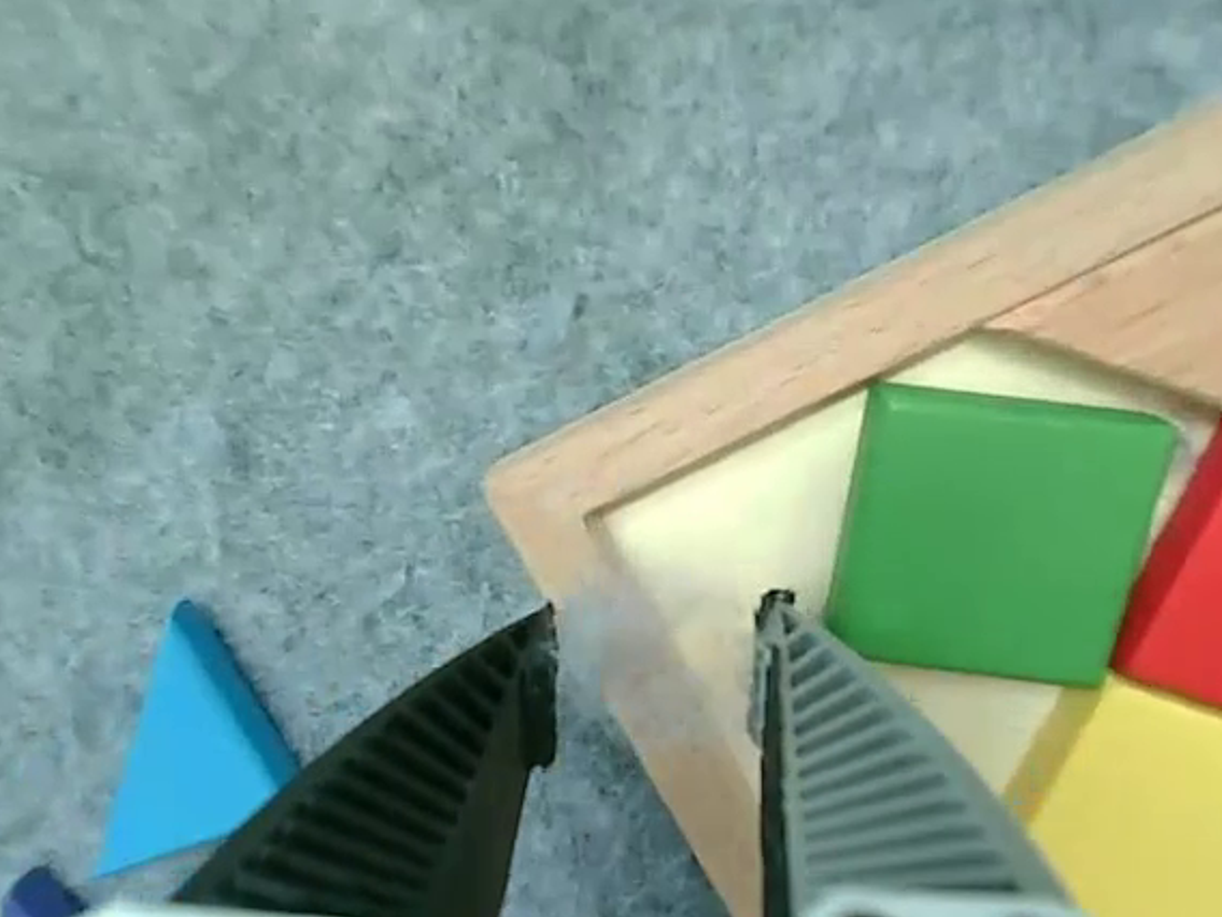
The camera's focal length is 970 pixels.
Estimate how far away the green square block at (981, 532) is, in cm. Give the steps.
Actual size ≈ 3.6 cm
Endpoints: (846, 516), (1143, 553)
Apparent size = √((1143 - 846)² + (553 - 516)²) = 299 px
Depth = focal length × actual size / apparent size = 970 × 3.6 / 299 = 11.7 cm
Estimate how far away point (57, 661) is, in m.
0.144
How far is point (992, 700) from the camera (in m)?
0.134
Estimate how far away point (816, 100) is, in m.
0.115
